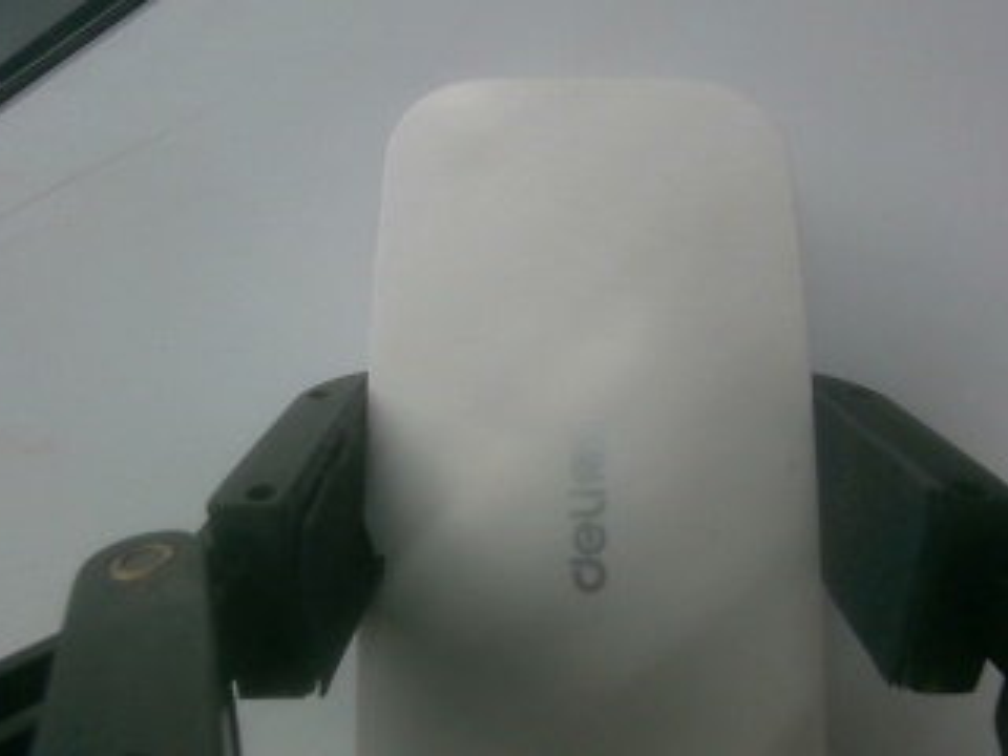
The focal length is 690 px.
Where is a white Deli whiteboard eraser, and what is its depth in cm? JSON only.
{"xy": [593, 622], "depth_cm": 8.6}
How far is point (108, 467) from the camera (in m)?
0.124
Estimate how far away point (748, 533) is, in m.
0.088
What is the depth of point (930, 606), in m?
0.069
